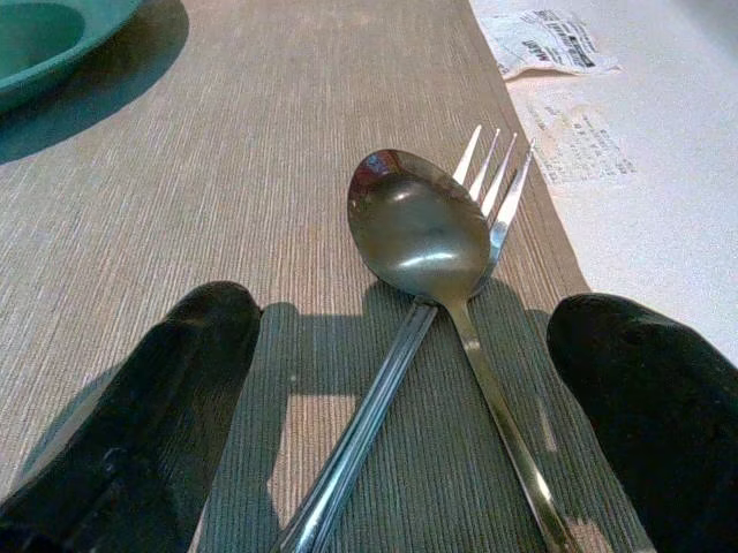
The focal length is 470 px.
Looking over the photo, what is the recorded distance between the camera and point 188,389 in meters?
0.068

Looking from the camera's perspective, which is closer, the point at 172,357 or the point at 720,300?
the point at 172,357

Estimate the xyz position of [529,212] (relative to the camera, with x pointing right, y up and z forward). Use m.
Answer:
(0.058, 0.021, 0.162)

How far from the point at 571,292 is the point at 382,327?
5.9 cm

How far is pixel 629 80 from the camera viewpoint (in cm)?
22.1

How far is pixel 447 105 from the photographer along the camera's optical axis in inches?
7.94

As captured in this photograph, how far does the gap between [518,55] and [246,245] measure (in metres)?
0.176

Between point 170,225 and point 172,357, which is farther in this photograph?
point 170,225

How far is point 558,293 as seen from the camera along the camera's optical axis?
0.141 meters

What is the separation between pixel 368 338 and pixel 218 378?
6.0 cm

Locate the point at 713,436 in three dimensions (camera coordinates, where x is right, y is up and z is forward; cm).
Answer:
(4.6, -2.2, 6.1)

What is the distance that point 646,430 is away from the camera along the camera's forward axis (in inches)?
2.90

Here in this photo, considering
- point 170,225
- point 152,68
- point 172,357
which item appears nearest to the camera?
point 172,357

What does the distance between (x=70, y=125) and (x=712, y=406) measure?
0.239 metres

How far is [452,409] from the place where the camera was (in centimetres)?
12.1

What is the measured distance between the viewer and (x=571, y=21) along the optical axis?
0.853ft

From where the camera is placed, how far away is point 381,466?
4.43 inches

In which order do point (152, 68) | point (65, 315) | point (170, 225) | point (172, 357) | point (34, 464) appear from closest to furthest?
point (172, 357) → point (34, 464) → point (65, 315) → point (170, 225) → point (152, 68)

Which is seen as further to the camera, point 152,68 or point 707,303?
point 152,68

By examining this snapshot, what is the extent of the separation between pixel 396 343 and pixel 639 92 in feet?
0.588

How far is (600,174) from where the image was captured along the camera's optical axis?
18.0 centimetres

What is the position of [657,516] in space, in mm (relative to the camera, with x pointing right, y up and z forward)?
(46, -38, 72)

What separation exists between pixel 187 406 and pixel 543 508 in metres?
0.083
